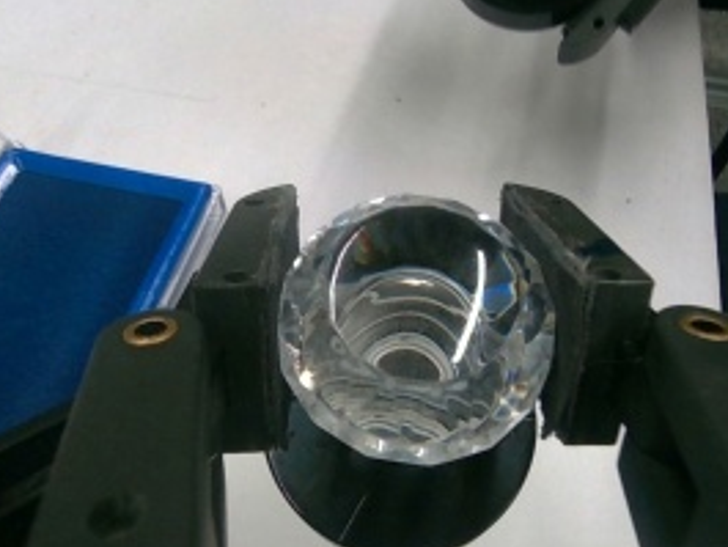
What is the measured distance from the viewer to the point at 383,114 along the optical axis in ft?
0.83

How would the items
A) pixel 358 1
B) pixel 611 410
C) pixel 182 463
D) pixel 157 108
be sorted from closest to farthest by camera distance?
pixel 182 463, pixel 611 410, pixel 157 108, pixel 358 1

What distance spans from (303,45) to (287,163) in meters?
0.07

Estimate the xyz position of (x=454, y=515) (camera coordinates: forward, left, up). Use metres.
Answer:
(0.095, -0.015, -0.039)

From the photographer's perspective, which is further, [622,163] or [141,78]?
[141,78]

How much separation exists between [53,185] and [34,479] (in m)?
0.18

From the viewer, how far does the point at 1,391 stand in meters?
0.18

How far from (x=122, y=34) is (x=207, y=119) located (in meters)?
0.08

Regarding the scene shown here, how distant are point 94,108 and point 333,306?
0.726 feet

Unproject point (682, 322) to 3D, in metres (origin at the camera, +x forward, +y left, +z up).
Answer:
(0.074, -0.040, -0.006)

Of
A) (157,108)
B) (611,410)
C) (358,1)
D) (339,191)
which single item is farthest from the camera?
(358,1)

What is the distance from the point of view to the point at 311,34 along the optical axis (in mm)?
282

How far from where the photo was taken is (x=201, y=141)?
248mm

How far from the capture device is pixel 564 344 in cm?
8.1

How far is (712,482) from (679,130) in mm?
226

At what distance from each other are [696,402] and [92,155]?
24.3cm

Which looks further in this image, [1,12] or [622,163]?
[1,12]

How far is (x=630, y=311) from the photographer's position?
76 mm

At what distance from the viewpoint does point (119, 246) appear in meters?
0.20

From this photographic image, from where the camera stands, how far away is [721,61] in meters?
1.27

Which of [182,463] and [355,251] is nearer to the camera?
[182,463]

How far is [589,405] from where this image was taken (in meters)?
0.08

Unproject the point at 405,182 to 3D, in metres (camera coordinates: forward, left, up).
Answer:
(0.235, -0.016, 0.036)
